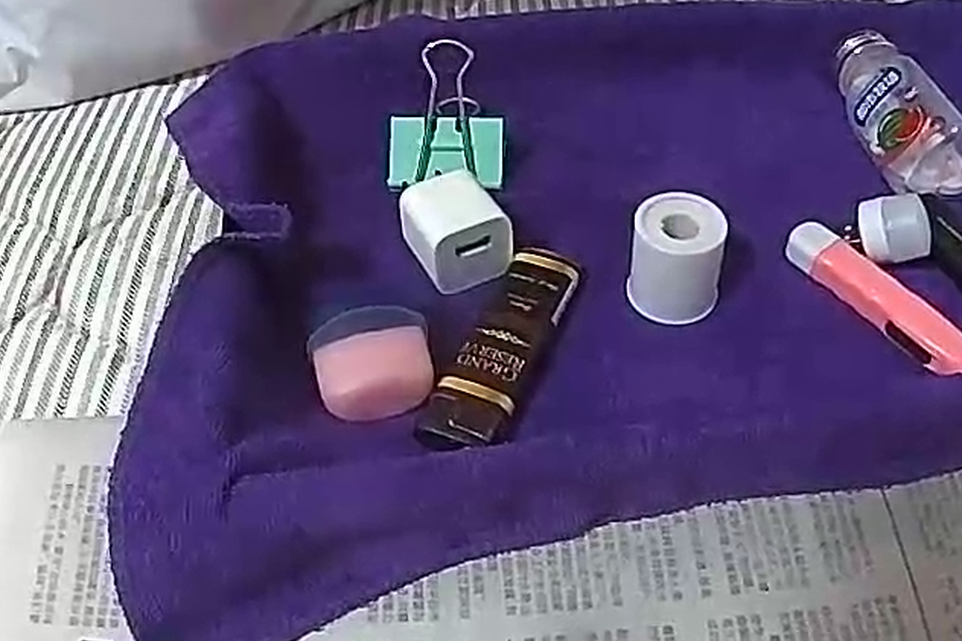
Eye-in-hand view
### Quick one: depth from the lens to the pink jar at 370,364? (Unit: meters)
0.262

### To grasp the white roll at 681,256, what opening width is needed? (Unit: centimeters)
2.8

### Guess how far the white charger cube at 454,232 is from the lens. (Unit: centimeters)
28.4

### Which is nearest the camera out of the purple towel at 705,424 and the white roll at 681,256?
purple towel

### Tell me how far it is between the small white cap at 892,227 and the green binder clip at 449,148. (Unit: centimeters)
15.8

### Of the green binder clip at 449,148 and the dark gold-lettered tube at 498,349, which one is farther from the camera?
green binder clip

